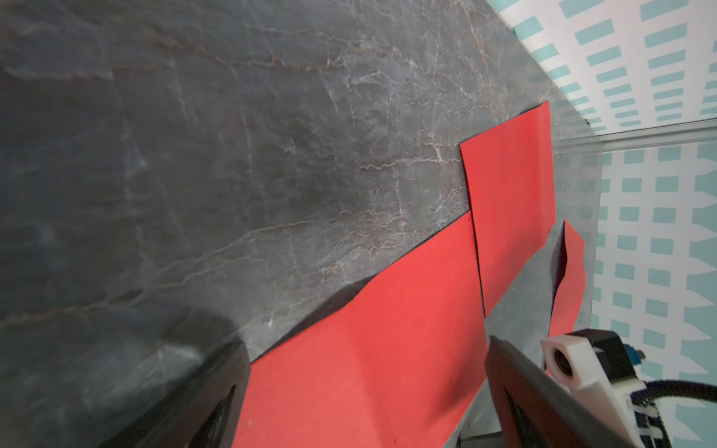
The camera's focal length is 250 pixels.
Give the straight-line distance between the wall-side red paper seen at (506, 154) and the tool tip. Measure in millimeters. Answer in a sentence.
Measured at the fingertips, my distance to the wall-side red paper seen at (506, 154) is 219 millimeters.
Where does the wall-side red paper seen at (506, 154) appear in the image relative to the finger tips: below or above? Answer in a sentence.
The wall-side red paper seen at (506, 154) appears above the finger tips in the image.
